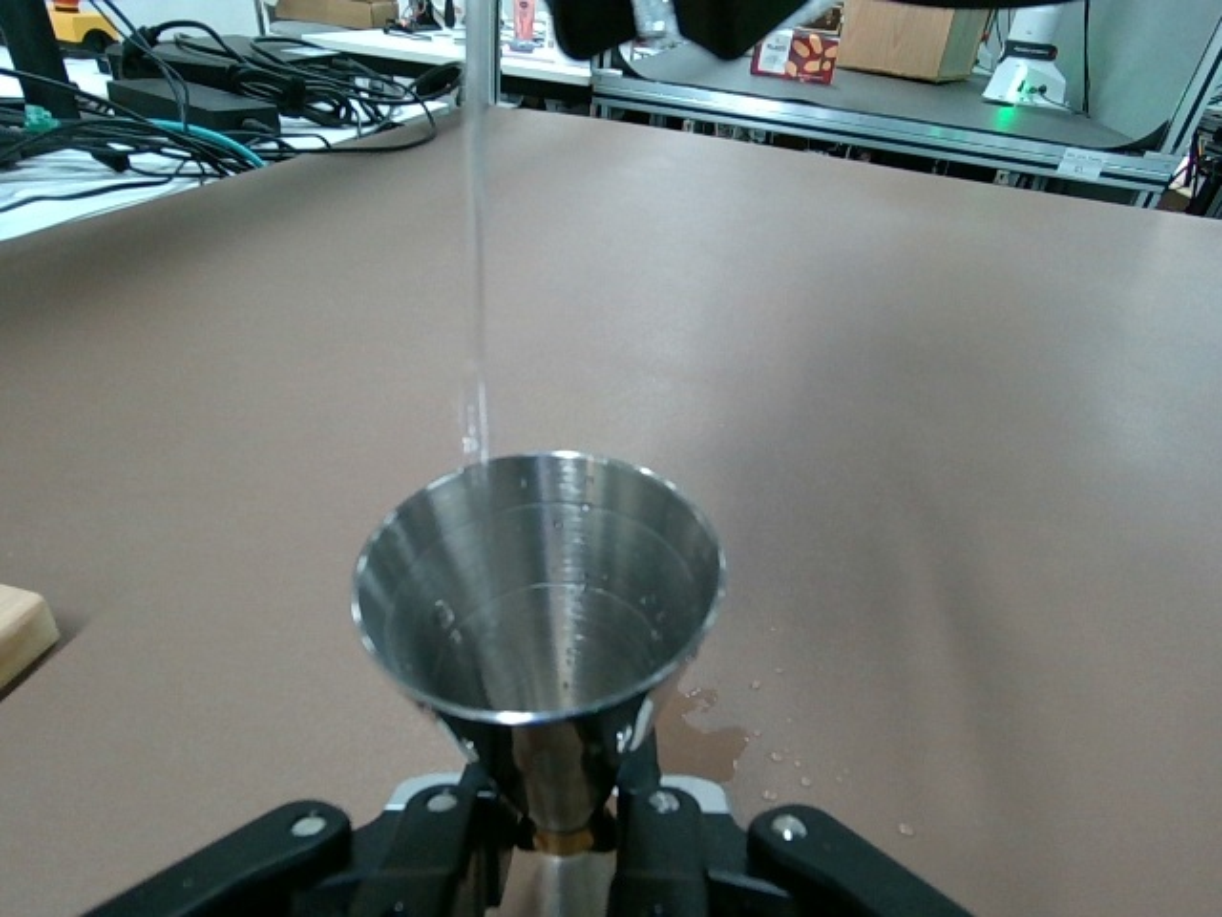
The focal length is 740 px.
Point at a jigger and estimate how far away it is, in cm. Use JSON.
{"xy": [537, 593], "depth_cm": 12.7}
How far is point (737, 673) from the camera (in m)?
0.240
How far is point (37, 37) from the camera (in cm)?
67.9
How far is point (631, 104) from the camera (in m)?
1.624
